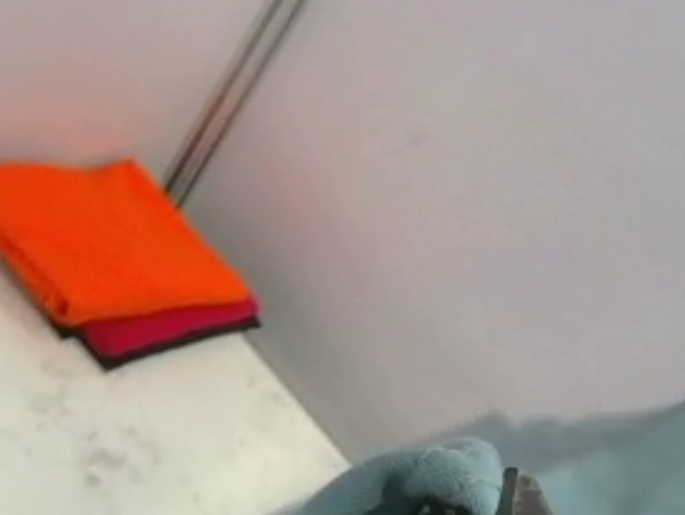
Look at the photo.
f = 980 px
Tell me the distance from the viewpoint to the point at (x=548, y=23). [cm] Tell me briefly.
About 94.7 centimetres.
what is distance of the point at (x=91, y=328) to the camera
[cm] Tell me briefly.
95.0 centimetres from the camera.
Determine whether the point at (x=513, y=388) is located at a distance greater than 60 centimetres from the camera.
yes
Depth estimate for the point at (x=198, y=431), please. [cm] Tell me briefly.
I'd say 94.8 centimetres.
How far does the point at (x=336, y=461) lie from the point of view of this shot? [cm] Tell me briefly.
The point at (x=336, y=461) sits about 102.0 centimetres away.
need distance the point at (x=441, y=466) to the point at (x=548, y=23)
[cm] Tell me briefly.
I get 87.0 centimetres.
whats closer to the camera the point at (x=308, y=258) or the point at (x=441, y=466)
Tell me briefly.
That's the point at (x=441, y=466).
